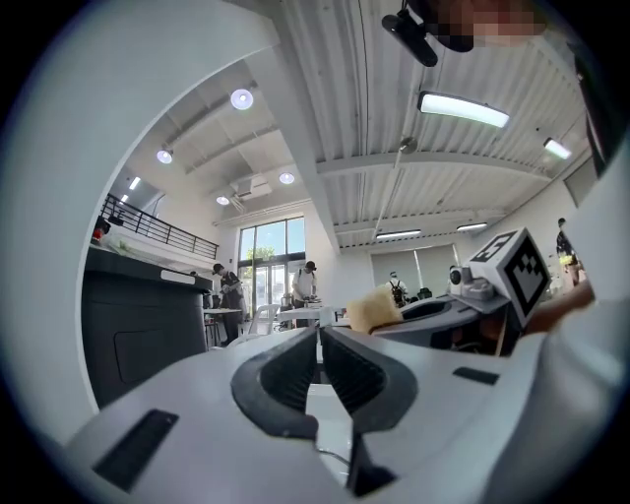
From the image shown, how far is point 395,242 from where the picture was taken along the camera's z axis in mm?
5097

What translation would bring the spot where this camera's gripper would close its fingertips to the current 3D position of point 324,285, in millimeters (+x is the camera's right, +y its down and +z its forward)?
(276, 1184, 4939)

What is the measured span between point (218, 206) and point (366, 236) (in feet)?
23.201

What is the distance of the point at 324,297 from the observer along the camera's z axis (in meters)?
4.934

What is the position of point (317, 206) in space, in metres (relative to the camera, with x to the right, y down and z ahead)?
(0.021, -0.764, 2.453)

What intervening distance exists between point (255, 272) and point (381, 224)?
17.045 ft

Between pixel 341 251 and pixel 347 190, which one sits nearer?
pixel 347 190

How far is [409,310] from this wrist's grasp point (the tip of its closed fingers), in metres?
0.113

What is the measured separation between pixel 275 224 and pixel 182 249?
13.437 ft

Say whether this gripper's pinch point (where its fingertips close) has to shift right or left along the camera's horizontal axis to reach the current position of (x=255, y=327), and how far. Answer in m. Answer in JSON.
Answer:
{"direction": "left", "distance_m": 0.455}

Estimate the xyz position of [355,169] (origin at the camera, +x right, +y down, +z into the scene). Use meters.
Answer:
(0.521, -1.067, 1.757)

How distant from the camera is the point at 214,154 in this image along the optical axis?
4156 millimetres

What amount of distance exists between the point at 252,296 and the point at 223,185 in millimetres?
5029

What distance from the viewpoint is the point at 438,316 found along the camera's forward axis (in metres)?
0.105

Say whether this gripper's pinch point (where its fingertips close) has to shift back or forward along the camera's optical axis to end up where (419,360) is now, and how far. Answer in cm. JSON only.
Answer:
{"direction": "back", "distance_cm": 6.4}

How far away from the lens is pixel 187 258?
16.295ft

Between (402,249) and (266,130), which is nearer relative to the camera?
(266,130)

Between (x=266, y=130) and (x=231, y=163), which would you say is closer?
(x=266, y=130)

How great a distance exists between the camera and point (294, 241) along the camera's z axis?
590.0 cm

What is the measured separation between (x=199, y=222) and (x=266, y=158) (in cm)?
409.3

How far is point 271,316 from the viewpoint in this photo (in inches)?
48.69

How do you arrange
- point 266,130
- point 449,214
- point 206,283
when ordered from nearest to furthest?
point 206,283 → point 449,214 → point 266,130

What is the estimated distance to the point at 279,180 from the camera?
537.7 cm

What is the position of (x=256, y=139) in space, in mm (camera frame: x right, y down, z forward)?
(-1858, -3474, 3742)

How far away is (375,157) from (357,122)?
54.6cm

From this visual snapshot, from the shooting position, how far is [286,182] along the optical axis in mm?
4967

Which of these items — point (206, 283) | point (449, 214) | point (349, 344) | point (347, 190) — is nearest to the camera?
point (349, 344)
